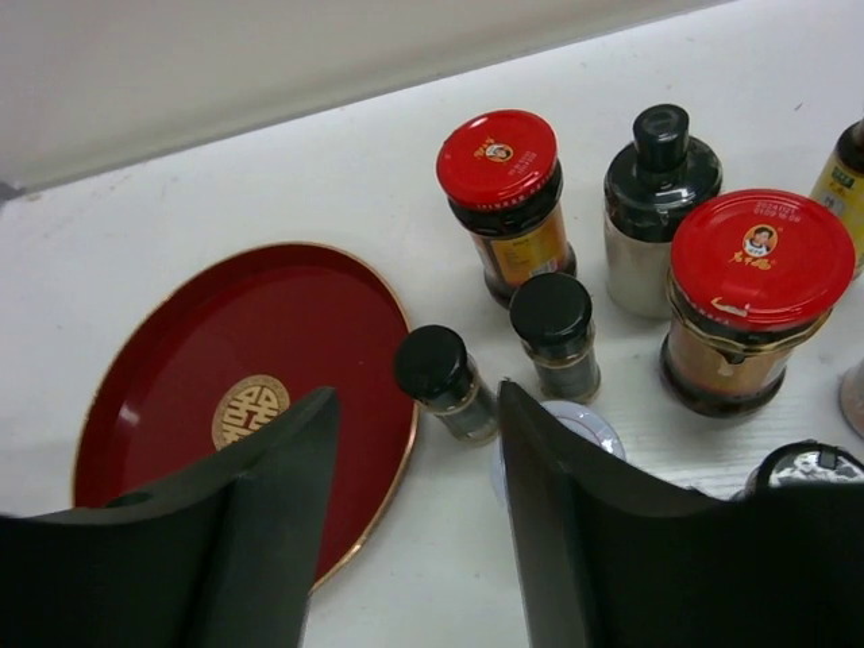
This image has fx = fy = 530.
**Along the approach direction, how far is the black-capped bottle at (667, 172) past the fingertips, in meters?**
approximately 0.14 meters

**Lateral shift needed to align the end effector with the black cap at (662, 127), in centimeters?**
11 centimeters right

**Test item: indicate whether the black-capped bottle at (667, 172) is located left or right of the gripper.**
right

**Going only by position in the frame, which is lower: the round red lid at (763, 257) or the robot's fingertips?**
the robot's fingertips

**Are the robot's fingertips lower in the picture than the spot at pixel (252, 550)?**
no

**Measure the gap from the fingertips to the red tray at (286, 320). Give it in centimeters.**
approximately 33 centimeters

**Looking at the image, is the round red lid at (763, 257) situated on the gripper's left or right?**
right

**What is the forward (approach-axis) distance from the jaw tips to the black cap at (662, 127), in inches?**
approximately 6 inches

